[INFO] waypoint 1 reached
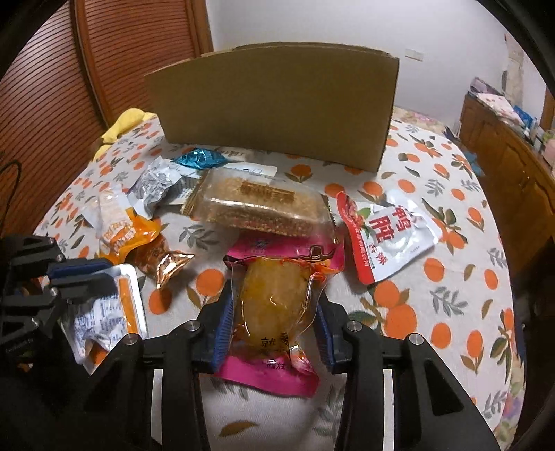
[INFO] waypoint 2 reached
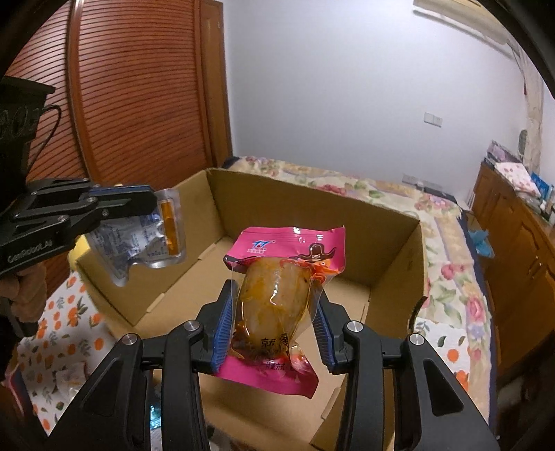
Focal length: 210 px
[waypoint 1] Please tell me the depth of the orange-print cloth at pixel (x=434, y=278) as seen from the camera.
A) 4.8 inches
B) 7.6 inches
A) 4.8 inches
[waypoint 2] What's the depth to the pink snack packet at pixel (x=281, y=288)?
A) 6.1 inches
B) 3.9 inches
B) 3.9 inches
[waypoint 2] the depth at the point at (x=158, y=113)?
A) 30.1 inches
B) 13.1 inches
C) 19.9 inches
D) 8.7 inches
A) 30.1 inches
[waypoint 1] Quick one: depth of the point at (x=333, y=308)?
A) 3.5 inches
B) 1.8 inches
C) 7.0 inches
A) 3.5 inches
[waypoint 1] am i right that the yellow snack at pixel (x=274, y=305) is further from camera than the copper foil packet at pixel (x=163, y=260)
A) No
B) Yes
A) No
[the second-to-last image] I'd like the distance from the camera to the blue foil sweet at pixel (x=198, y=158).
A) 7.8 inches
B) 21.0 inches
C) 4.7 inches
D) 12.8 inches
A) 7.8 inches
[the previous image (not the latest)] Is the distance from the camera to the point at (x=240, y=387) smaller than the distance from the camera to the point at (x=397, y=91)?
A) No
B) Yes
B) Yes
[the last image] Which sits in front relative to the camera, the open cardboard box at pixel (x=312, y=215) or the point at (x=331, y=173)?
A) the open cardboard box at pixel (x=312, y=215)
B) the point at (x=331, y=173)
A) the open cardboard box at pixel (x=312, y=215)
